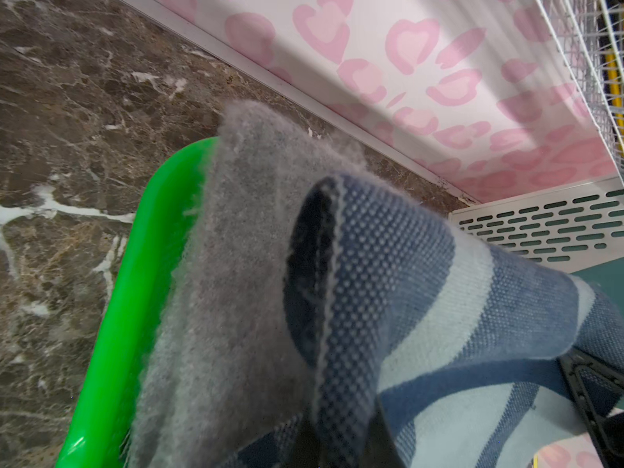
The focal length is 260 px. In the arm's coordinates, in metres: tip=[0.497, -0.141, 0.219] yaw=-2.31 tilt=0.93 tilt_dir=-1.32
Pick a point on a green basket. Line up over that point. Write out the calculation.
Green basket: at (103, 413)
Spot straight below the gripper: (223, 337)
Offset right in the picture ≈ -0.072 m
Offset up in the picture ≈ -0.021 m
Picture right, in the arm's axes = (cos(yaw), sin(yaw)) = (cos(-2.31), sin(-2.31)) = (-0.674, -0.739)
Picture up, in the arm's axes = (-sin(yaw), cos(yaw)) = (0.739, -0.674)
Move = offset right × picture right + offset up × picture up = -0.072 × (-0.674, -0.739) + (-0.021) × (0.739, -0.674) = (0.033, 0.067) m
Target = tip + move = (0.497, -0.141) + (0.033, 0.067) = (0.530, -0.074) m
Distance to move = √(0.033² + 0.067²) = 0.075 m
Already lined up (within 0.02 m)? 0.075 ≥ 0.02, so no
